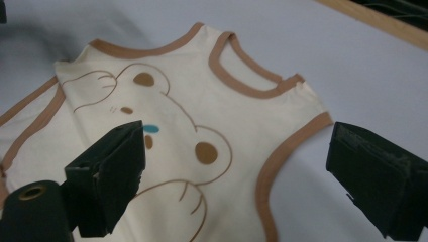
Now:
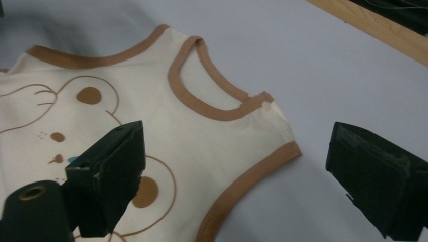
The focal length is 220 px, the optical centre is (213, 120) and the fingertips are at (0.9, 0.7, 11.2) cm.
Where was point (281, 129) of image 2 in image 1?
[314, 103]
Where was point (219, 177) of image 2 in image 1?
[267, 142]
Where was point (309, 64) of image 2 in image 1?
[330, 52]
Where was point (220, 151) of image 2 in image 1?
[265, 122]
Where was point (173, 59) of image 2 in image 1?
[211, 51]
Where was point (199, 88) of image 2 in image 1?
[238, 73]
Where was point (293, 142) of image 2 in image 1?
[326, 112]
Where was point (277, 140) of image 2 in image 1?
[312, 112]
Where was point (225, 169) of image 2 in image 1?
[271, 136]
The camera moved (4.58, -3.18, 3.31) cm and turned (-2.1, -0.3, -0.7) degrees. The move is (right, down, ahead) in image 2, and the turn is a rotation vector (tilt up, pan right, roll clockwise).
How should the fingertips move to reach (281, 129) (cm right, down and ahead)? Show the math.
Same point in image 1: (314, 103)
Lens distortion: small
Corrected for the turn = (314, 103) rotated by (2.1, 0.3, 0.7) degrees = (316, 96)
Disparity in x = 316 - 281 = 35 px
Pixels from centre = 316 - 213 = 103 px
Depth = (focal length * move right - pixels from centre * move ahead) / disparity = (220 * 4.58 - 103 * 3.31) / 35 = (1007.6 - 340.93) / 35 = 666.67 / 35 = 19.0 cm
Right of the camera = (x - centre x) * depth / focal length = (281 - 213) * 19.0 / 220 = 5.9 cm
Down from the camera = (y - centre y) * depth / focal length = (129 - 120) * 19.0 / 220 = 0.8 cm
From the fingertips = (right, down, depth) - fingertips = (5.9, 0.8, 19.0) - (0.9, 0.7, 11.2) = (5.0, 0.1, 7.8) cm
Would closing now pinch that exact spot? no
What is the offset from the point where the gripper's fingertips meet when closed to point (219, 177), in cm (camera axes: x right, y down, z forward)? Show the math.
Same point in image 1: (267, 142)
Lens distortion: small
Corrected for the turn = (267, 142) rotated by (2.1, 0.3, 0.7) degrees = (268, 135)
Disparity in x = 268 - 219 = 49 px
Pixels from centre = 268 - 213 = 55 px
Depth = (focal length * move right - pixels from centre * move ahead) / disparity = (220 * 4.58 - 55 * 3.31) / 49 = (1007.6 - 182.05) / 49 = 825.55 / 49 = 16.8 cm
Right of the camera = (x - centre x) * depth / focal length = (219 - 213) * 16.8 / 220 = 0.5 cm
Down from the camera = (y - centre y) * depth / focal length = (177 - 120) * 16.8 / 220 = 4.4 cm
From the fingertips = (right, down, depth) - fingertips = (0.5, 4.4, 16.8) - (0.9, 0.7, 11.2) = (-0.4, 3.7, 5.6) cm
Would closing now pinch that exact spot? no
